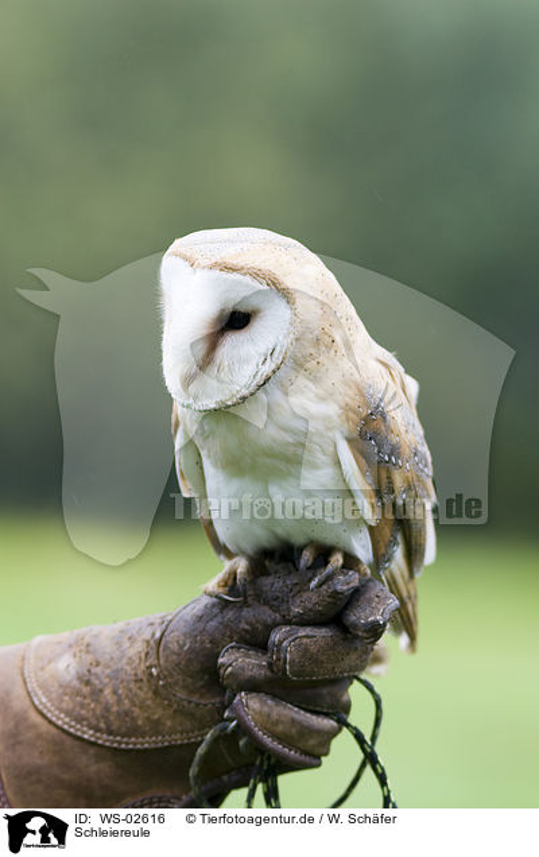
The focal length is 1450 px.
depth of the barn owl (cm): 97.6
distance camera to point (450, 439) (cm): 134.4
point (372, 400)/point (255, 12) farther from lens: point (255, 12)
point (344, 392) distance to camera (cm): 99.7
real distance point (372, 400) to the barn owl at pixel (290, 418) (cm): 7.4
